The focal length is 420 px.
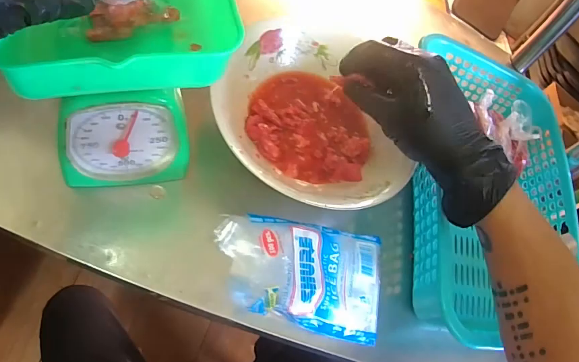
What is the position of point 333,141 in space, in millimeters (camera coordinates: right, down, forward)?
(47, -41, 439)

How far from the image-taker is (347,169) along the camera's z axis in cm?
42.5

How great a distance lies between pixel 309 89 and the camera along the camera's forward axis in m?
0.47

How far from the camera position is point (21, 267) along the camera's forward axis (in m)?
0.98

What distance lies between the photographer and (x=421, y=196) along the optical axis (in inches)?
17.76

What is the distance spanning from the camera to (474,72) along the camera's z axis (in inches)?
20.31

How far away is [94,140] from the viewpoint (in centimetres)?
31.8

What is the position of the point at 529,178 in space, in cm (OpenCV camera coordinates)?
(35.6, -1.0, 53.1)

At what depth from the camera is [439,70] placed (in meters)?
0.30

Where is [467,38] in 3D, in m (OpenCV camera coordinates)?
(0.336, -0.253, 0.675)

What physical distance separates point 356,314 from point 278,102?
230mm

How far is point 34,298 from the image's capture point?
973 millimetres

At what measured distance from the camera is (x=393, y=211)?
1.635 ft
